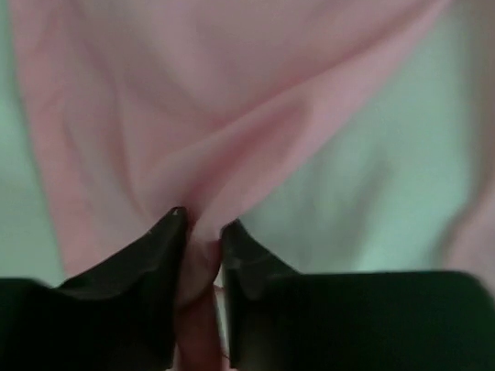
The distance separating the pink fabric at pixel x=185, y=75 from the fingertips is 8.3 centimetres.
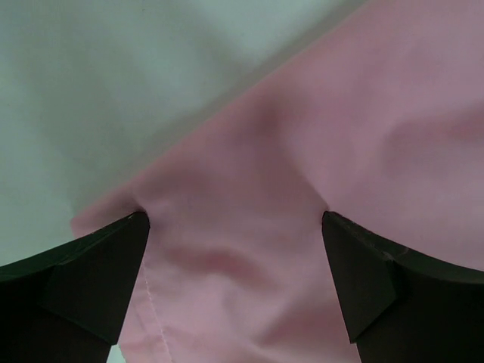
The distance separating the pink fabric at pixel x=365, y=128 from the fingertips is 7.6 centimetres.
